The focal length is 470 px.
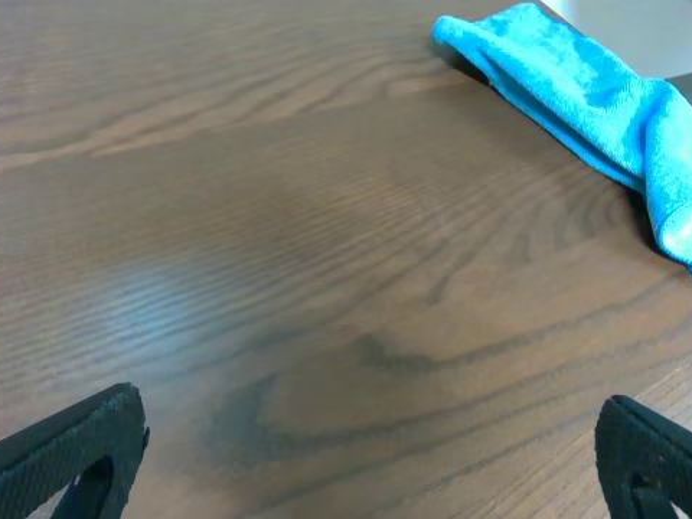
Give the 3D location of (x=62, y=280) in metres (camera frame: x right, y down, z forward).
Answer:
(-0.147, 0.011, 0.250)

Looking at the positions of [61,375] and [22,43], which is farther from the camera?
[22,43]

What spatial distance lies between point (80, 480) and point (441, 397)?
0.187 metres

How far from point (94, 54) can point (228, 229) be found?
7.80 inches

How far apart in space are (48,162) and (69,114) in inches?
1.80

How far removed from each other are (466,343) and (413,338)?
0.102ft

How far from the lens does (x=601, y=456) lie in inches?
3.59

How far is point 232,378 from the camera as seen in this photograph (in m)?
0.232

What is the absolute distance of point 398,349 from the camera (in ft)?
0.832

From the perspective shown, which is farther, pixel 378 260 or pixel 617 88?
pixel 617 88

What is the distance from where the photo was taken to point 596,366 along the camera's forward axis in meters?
0.264

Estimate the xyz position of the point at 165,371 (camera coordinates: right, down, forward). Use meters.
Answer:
(-0.087, 0.054, 0.230)

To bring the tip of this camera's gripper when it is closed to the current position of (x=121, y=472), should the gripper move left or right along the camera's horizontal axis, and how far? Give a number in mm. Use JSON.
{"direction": "left", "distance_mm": 47}

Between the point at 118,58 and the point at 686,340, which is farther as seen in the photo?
the point at 118,58

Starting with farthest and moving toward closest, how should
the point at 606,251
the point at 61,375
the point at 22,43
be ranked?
the point at 22,43 → the point at 606,251 → the point at 61,375

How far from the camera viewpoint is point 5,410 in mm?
211

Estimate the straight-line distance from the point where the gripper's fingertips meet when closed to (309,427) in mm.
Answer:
138

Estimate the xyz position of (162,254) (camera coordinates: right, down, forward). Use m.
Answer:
(-0.102, -0.003, 0.267)

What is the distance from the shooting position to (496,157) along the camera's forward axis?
358 millimetres

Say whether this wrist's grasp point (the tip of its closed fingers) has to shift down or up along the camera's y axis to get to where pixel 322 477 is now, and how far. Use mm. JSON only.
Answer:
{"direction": "down", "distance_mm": 64}

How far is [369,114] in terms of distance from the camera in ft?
1.201

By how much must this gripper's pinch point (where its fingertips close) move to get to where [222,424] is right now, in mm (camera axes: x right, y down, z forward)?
(-61, 42, 124)

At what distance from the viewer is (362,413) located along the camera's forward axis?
23.1 cm

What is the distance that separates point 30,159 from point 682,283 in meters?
0.433

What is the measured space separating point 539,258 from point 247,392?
0.203 m

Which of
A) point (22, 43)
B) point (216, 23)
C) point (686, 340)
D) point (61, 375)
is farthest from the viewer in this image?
point (216, 23)

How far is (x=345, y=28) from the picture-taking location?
435 millimetres
